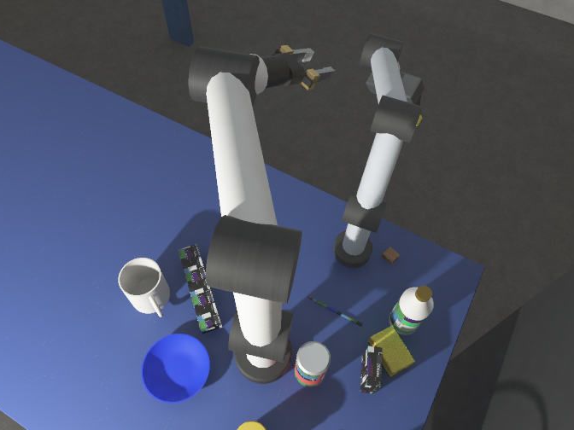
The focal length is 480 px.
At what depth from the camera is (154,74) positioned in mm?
2632

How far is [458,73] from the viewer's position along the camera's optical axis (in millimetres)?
2689

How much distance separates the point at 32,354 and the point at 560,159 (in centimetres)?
242.6

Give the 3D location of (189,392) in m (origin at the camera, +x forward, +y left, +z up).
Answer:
(0.985, 0.203, -0.368)

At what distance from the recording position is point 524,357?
104.9 cm

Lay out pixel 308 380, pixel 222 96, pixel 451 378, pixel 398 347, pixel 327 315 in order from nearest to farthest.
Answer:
1. pixel 222 96
2. pixel 308 380
3. pixel 398 347
4. pixel 327 315
5. pixel 451 378

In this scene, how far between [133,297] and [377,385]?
0.527m

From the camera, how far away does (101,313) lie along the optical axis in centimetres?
108.1

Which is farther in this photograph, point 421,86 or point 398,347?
point 421,86

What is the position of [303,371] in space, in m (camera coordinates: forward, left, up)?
(0.913, -0.031, -0.300)

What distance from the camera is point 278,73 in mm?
890

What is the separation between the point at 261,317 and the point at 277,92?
204.7 cm

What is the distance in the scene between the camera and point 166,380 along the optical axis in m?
1.006

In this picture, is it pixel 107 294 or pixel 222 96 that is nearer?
pixel 222 96

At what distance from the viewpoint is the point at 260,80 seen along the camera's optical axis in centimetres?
85.5

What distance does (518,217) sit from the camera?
2217 millimetres

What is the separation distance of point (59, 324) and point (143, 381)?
256mm
